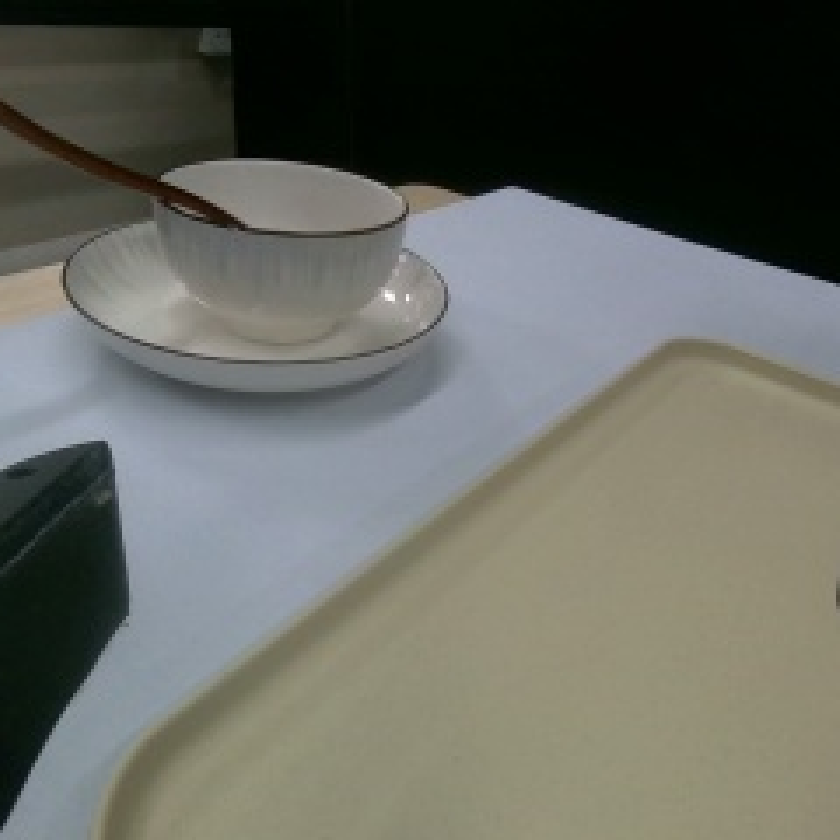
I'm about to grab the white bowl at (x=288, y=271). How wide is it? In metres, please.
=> About 0.102 m.
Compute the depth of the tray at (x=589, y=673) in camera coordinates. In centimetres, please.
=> About 21.8 cm.
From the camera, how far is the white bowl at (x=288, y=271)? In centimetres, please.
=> About 30.7 cm.
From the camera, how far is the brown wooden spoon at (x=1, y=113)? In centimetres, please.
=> About 25.8 cm.
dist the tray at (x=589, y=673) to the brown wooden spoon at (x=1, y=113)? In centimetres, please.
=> About 26.5 cm.
